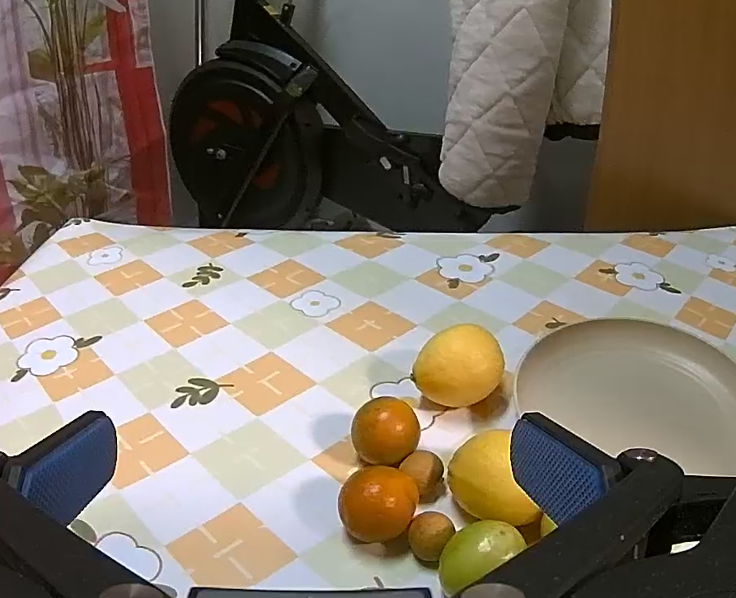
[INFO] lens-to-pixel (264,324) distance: 0.51 m
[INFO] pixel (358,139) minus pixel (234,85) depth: -0.24 m
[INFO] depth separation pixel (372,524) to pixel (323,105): 0.98 m
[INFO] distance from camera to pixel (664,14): 0.65 m
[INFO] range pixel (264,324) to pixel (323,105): 0.90 m
